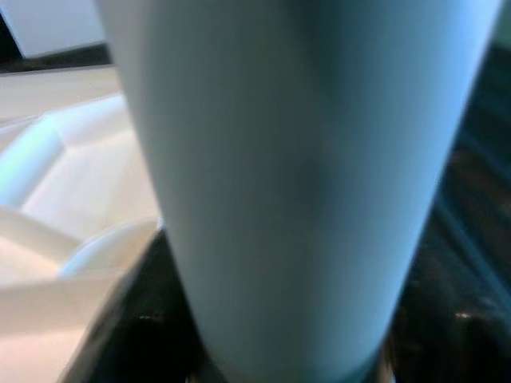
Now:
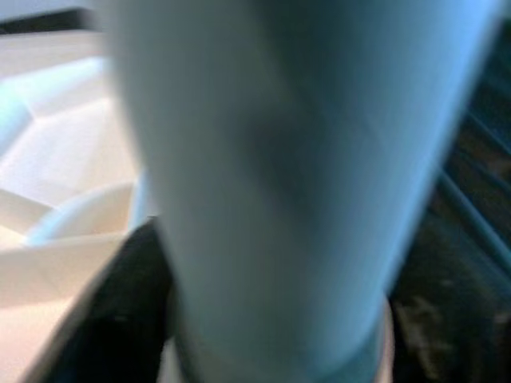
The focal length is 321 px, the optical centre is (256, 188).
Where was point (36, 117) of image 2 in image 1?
[68, 147]
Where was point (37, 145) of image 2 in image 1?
[67, 175]
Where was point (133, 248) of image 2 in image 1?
on the gripper
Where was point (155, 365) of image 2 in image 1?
out of view
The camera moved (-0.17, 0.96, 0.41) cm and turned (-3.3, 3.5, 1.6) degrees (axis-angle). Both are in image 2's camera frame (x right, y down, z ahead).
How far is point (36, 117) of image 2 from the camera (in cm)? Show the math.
Match in image 1: (68, 147)
Lens distortion: small
Without the rotation = (68, 147) rotated by (3.3, -3.5, -1.6) degrees = (37, 132)
Shift in y = 132 - 117 = 15 px
Pixels from centre = 132 - 188 = -56 px
Depth = (focal length · move down - pixels from centre · move ahead) / shift = (321 · 0.96 - (-56) · 0.41) / 15 = (308.16 - (-22.96)) / 15 = 331.12 / 15 = 22.1 cm
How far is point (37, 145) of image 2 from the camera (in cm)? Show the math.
Match in image 1: (67, 175)
Lens distortion: small
Without the rotation = (67, 175) rotated by (3.3, -3.5, -1.6) degrees = (38, 161)
Shift in y = 161 - 145 = 16 px
Pixels from centre = 161 - 188 = -27 px
Depth = (focal length · move down - pixels from centre · move ahead) / shift = (321 · 0.96 - (-27) · 0.41) / 16 = (308.16 - (-11.07)) / 16 = 319.23 / 16 = 20.0 cm
